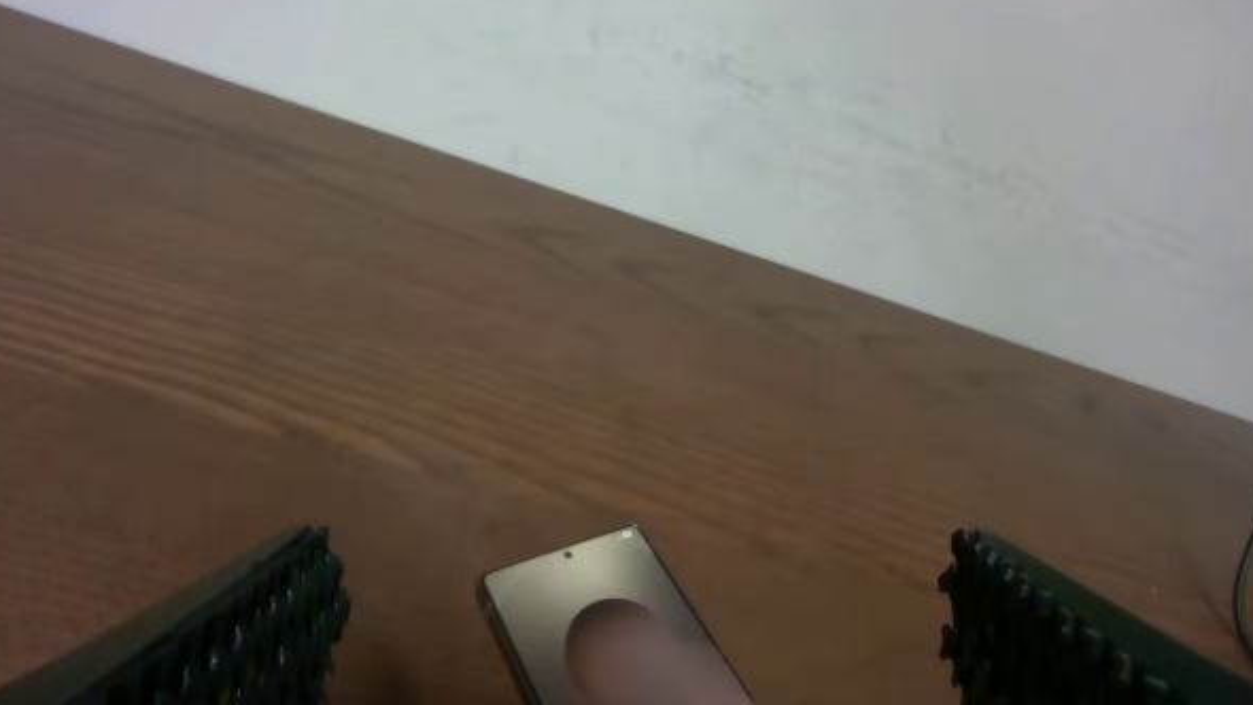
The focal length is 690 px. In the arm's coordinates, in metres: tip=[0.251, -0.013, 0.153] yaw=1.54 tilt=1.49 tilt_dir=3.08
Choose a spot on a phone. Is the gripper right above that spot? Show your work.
Phone: at (599, 631)
Where the gripper would land: below the image
Offset right in the image ≈ 0.035 m
Offset up in the image ≈ 0.097 m
Image right, in the arm's axes = (cos(yaw), sin(yaw)) = (cos(1.54), sin(1.54)) = (0.031, 1.000)
Image up, in the arm's axes = (-sin(yaw), cos(yaw)) = (-1.000, 0.031)
Move = offset right × image right + offset up × image up = 0.035 × (0.031, 1.000) + 0.097 × (-1.000, 0.031) = (-0.096, 0.038) m
Target = tip + move = (0.251, -0.013) + (-0.096, 0.038) = (0.155, 0.025) m
Length of the move = √((-0.096)² + 0.038²) = 0.103 m
Lined up (within 0.02 m)? 0.103 ≥ 0.02, so no
